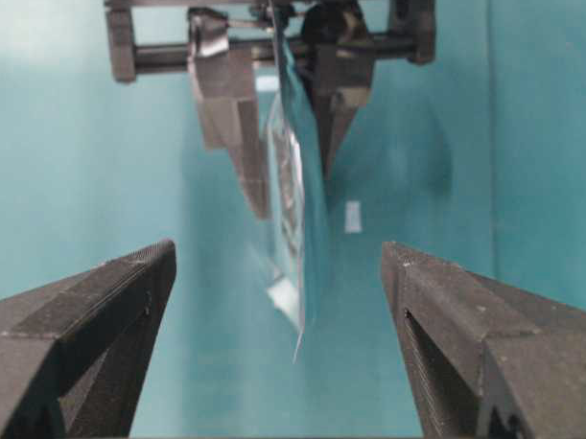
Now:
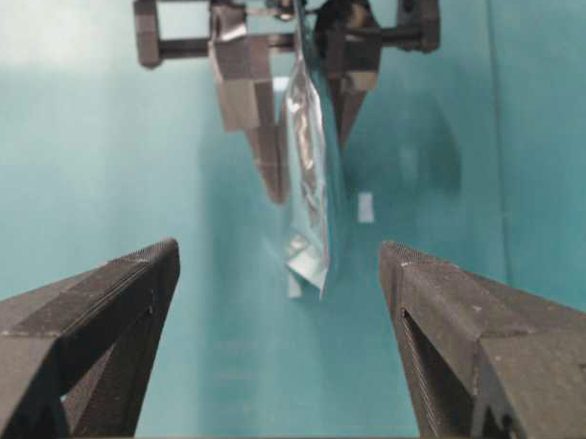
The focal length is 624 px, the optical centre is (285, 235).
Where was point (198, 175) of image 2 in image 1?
[180, 182]
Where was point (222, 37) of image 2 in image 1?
[202, 52]
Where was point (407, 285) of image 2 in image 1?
on the gripper
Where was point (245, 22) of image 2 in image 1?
[226, 35]
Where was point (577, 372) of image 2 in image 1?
on the gripper
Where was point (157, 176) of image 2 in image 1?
[137, 182]
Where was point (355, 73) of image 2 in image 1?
[346, 89]
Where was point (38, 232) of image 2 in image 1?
[14, 240]
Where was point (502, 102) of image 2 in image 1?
[497, 105]
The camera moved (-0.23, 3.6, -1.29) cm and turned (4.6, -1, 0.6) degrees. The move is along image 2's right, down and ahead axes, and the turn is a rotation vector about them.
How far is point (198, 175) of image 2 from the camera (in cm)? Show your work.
In image 1: (180, 182)
Lens distortion: small
Corrected for the turn = (180, 182) rotated by (-4.6, 1, -0.6) degrees = (191, 233)
Disparity in y = 233 − 175 = 58 px
Pixels from centre = 233 − 235 = -2 px
Depth = (focal length × move down − pixels from centre × move ahead) / disparity = (624 × 3.6 − (-2) × (-1.29)) / 58 = (2246.4 − 2.58) / 58 = 2243.82 / 58 = 38.7 cm
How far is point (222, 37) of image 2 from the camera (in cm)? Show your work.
In image 1: (202, 52)
Lens distortion: small
Corrected for the turn = (202, 52) rotated by (-4.6, 1, -0.6) degrees = (213, 106)
Disparity in y = 106 − 37 = 69 px
Pixels from centre = 106 − 235 = -129 px
Depth = (focal length × move down − pixels from centre × move ahead) / disparity = (624 × 3.6 − (-129) × (-1.29)) / 69 = (2246.4 − 166.41) / 69 = 2079.99 / 69 = 30.1 cm
